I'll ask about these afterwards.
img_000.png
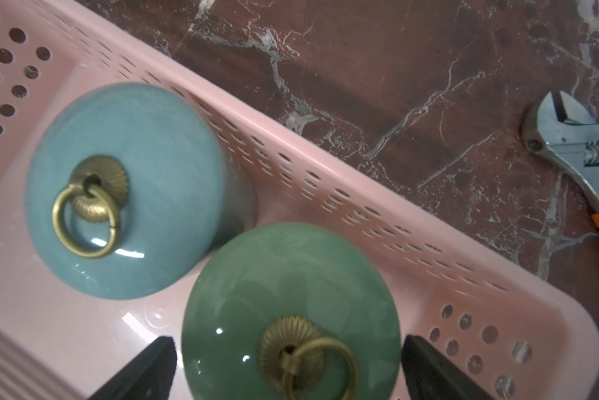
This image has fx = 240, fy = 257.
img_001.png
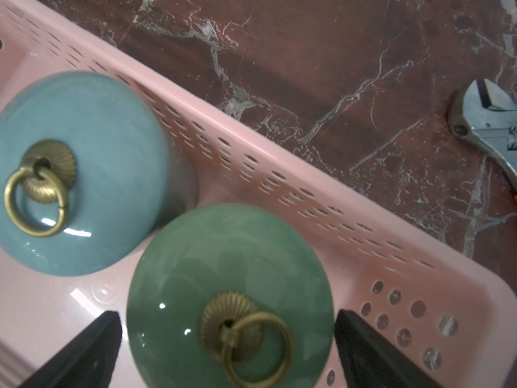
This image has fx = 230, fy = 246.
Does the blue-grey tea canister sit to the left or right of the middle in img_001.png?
left
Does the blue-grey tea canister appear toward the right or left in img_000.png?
left
